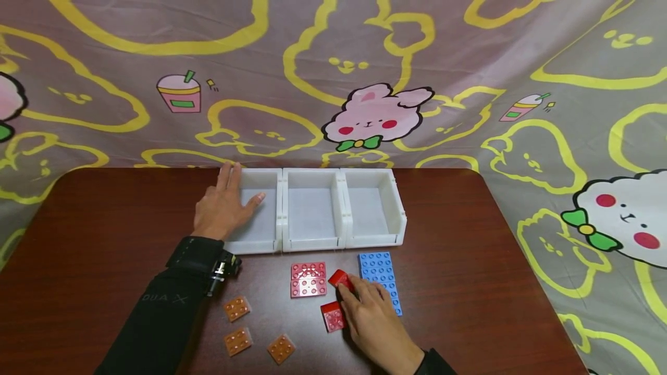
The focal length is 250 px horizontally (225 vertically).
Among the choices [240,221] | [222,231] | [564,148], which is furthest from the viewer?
[564,148]

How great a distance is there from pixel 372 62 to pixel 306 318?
0.47m

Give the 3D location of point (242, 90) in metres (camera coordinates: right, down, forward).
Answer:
(-0.145, -0.163, 0.378)

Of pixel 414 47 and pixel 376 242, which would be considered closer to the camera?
pixel 414 47

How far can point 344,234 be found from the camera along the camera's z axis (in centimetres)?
47.7

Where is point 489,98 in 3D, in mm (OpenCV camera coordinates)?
(264, -172, 433)

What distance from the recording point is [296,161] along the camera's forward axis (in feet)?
1.95

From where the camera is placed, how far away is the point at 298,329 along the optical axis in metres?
0.43

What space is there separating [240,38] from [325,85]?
0.413ft

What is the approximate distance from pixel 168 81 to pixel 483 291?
689 millimetres

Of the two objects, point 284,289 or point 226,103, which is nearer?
point 226,103

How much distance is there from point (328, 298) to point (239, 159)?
37.9 cm

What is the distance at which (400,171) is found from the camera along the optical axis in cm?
70.2

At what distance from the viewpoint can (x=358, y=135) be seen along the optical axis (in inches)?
19.93

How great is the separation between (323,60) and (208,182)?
449 mm

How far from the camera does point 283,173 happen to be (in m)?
0.51

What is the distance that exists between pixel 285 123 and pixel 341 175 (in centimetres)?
16.2

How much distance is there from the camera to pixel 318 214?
557mm

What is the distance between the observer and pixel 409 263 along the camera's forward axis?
0.53m

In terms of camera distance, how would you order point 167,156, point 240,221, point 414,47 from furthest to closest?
point 167,156
point 240,221
point 414,47

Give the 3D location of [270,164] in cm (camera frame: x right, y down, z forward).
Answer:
(-16.2, -6.2, 59.6)

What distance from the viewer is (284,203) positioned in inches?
18.66

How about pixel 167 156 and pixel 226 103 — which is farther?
pixel 167 156
